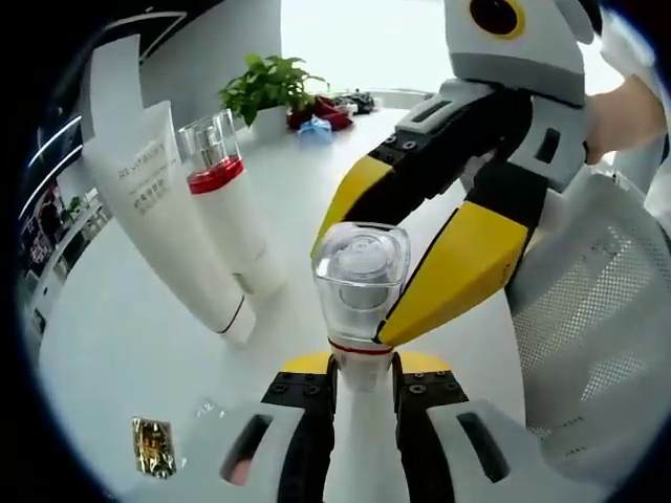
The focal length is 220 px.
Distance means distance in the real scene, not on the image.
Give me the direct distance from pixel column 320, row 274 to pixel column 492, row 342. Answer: 6.8 in.
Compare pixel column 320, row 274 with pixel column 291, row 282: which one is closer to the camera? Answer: Pixel column 320, row 274.
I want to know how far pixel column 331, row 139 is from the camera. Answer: 24.0 in.
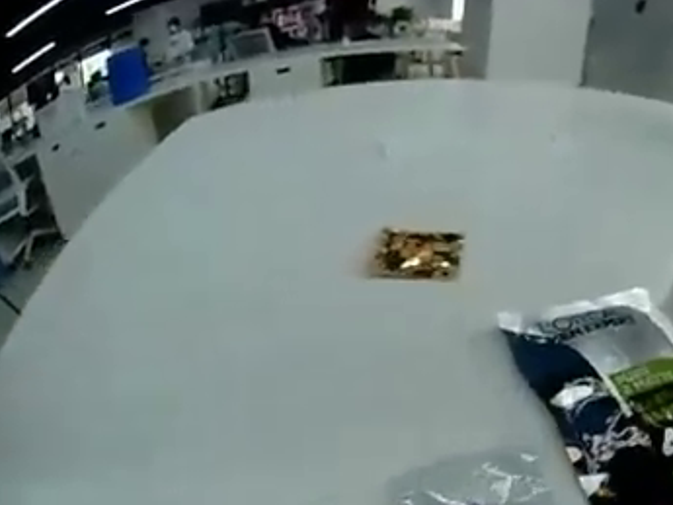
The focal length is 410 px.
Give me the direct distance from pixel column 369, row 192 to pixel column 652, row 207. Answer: 11.7 in.
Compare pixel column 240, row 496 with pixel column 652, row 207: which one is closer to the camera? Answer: Pixel column 240, row 496.
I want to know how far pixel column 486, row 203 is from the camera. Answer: 14.3 in.
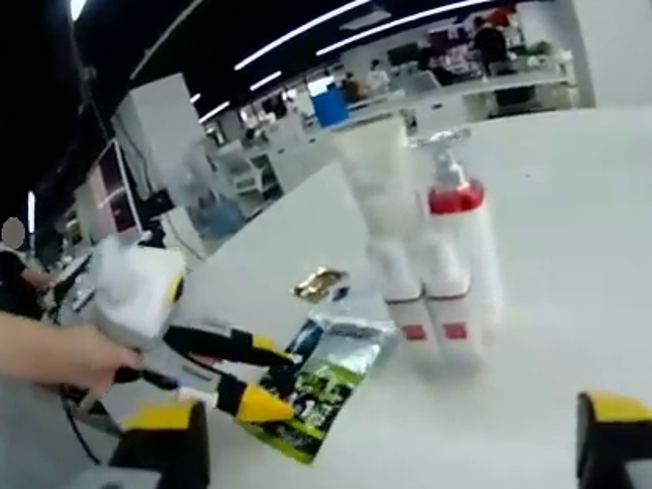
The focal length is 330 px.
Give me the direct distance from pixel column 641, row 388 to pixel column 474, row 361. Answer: 5.2 in.
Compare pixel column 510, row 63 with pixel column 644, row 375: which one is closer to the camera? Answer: Pixel column 644, row 375.
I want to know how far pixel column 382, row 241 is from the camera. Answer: 8.1 in.
